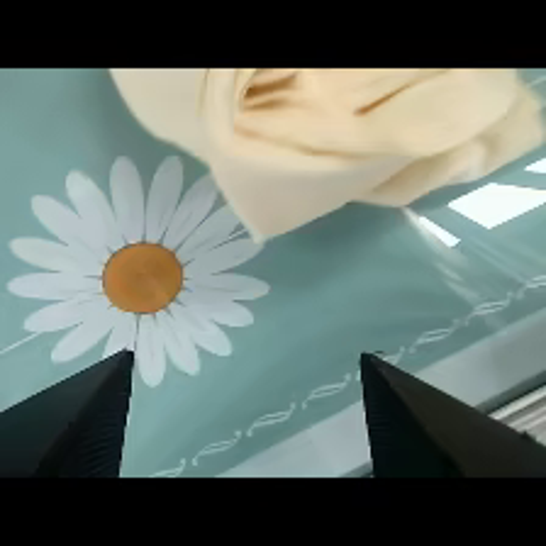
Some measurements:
The point at <493, 279> and the point at <181, 88>: which of them is farther from the lens? point at <493, 279>
